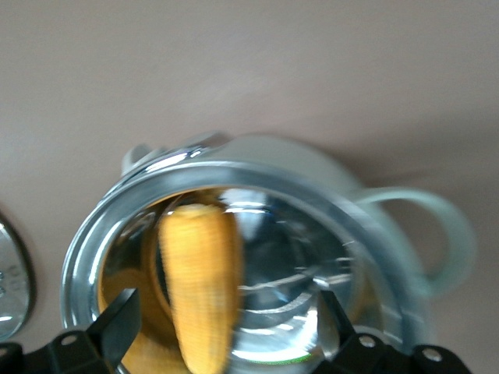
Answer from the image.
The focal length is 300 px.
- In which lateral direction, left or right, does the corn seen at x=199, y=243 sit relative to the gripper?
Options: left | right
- left
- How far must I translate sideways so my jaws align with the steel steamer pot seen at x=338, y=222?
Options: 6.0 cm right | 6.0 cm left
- 6.0 cm right
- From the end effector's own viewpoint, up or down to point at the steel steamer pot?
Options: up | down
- up
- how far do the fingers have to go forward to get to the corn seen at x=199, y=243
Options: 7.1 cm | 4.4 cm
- 4.4 cm
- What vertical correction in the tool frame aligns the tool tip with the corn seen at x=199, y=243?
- 1.7 cm up
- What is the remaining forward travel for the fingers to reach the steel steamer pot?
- 0.9 cm
